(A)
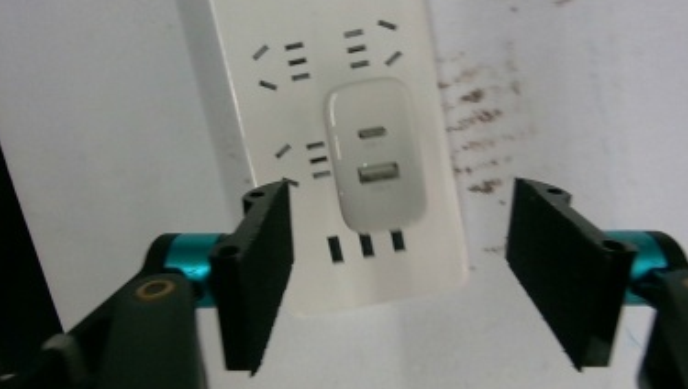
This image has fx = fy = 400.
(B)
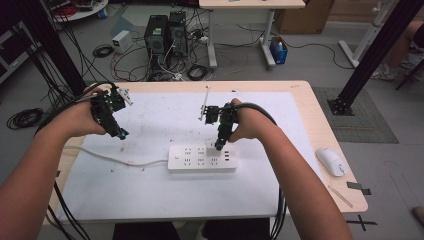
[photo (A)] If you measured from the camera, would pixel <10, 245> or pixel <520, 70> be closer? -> pixel <520, 70>
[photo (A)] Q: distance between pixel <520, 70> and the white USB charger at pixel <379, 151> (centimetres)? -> around 8.4 centimeters
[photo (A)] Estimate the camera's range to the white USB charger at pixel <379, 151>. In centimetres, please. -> around 17.0 centimeters
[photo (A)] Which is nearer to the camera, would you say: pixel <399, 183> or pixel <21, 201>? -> pixel <399, 183>
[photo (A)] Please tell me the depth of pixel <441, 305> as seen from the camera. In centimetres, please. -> around 21.0 centimeters
